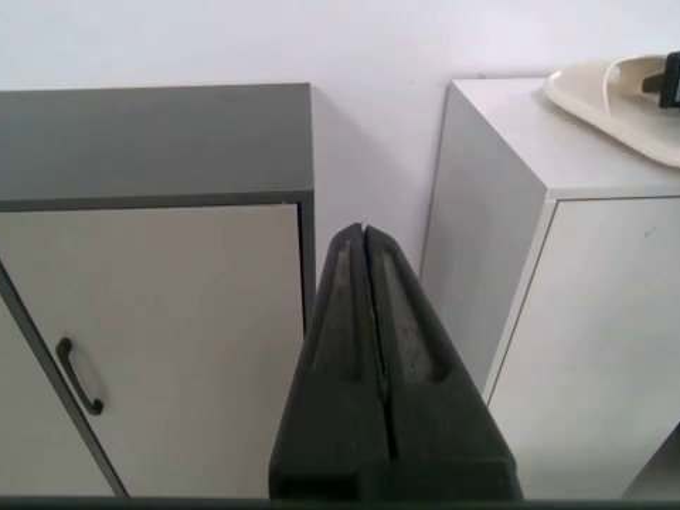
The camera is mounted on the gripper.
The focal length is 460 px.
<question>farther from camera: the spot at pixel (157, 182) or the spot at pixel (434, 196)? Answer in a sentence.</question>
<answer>The spot at pixel (434, 196) is more distant.</answer>
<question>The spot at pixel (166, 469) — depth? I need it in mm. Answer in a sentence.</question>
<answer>I'd estimate 582 mm.</answer>
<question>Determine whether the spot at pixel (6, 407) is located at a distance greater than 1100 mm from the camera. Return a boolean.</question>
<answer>False</answer>
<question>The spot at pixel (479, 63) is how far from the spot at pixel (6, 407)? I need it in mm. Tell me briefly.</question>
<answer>roughly 676 mm</answer>
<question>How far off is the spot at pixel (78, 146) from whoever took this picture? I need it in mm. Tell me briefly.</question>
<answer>Depth: 429 mm.</answer>
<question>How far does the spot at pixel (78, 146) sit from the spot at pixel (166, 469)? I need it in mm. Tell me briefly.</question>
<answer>approx 406 mm</answer>
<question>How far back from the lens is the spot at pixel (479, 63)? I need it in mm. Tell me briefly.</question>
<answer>About 581 mm from the camera.</answer>
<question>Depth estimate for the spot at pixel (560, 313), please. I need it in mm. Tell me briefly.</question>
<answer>Close to 439 mm.</answer>
